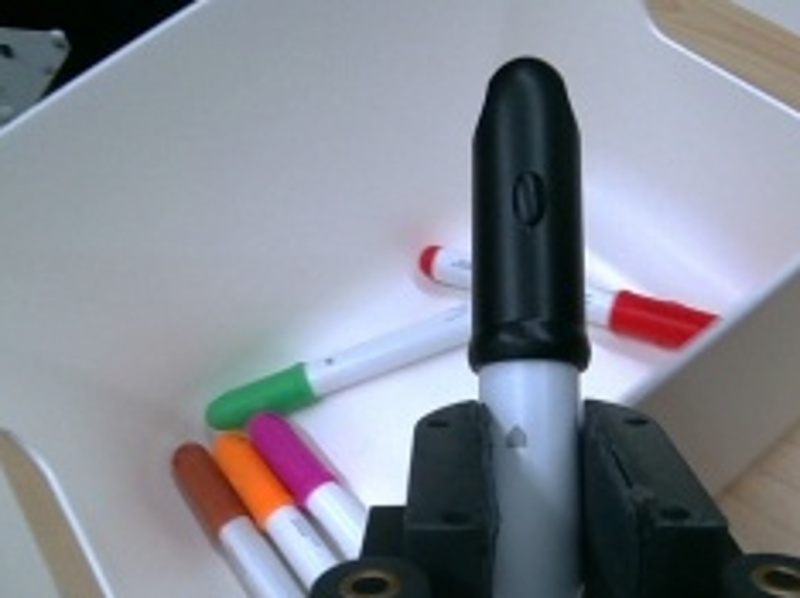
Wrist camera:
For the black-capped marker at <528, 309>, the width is 1.6 cm.
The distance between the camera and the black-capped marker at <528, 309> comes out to 10.1 cm.
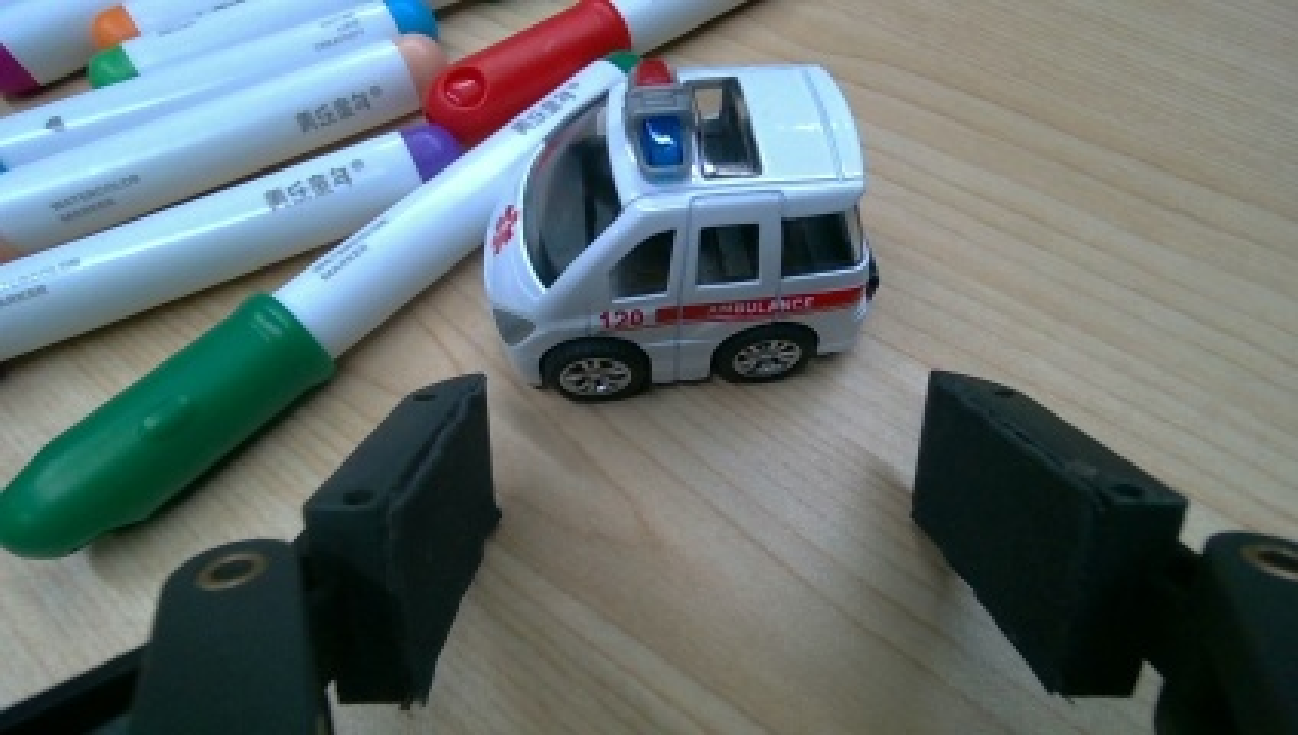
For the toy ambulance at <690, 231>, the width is 5.8 cm.
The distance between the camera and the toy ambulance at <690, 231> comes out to 8.9 cm.
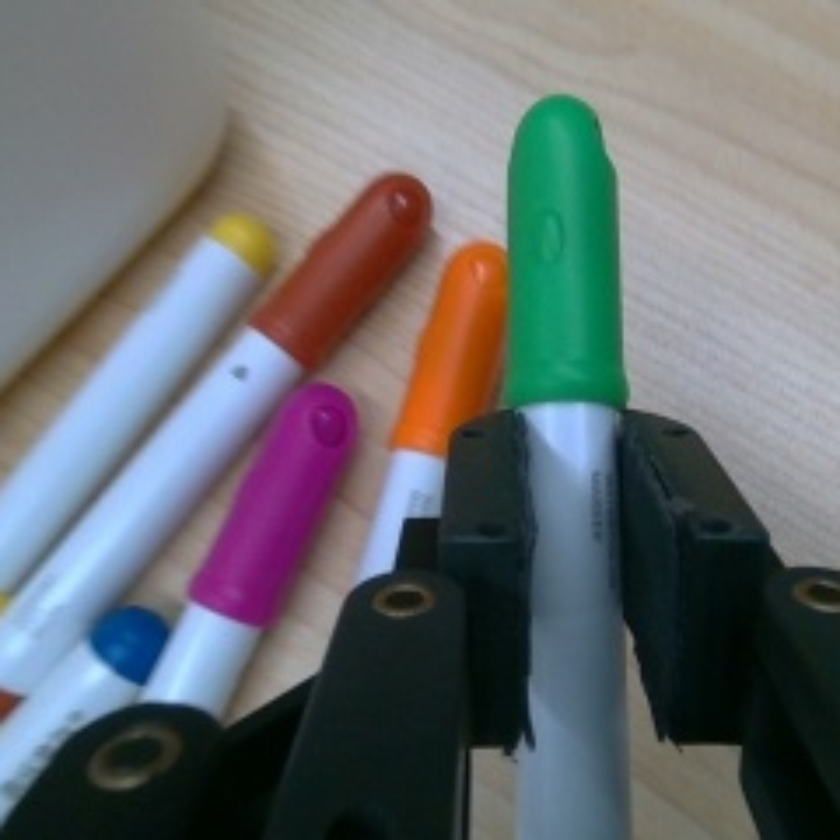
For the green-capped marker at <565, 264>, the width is 1.5 cm.
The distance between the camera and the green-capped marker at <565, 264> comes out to 10.1 cm.
